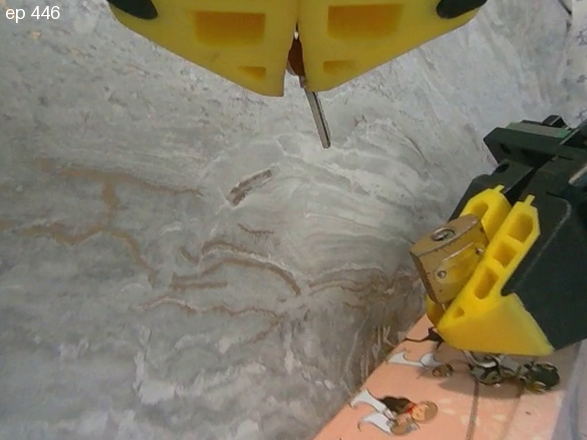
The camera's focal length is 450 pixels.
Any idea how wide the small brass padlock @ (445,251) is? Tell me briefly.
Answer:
Somewhere near 3.0 cm.
